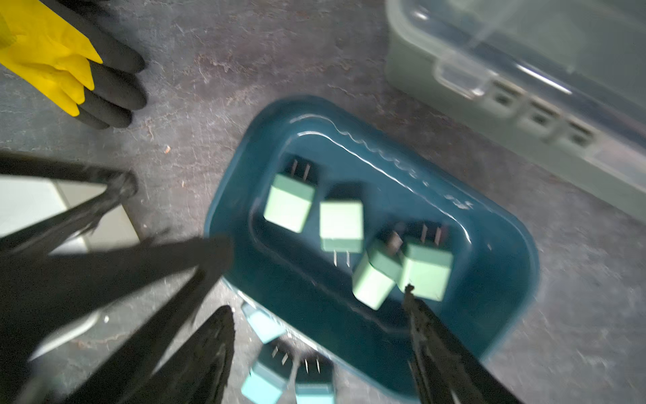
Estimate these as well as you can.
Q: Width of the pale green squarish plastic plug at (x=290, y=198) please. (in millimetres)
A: About 42 mm.
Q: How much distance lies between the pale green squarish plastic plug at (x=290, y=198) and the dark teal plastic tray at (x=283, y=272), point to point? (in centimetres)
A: About 8.0 cm apart.
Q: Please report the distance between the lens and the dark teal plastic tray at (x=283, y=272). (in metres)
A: It's roughly 0.245 m from the lens.
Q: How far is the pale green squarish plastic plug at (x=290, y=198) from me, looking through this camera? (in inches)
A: I'd estimate 8.6 in.
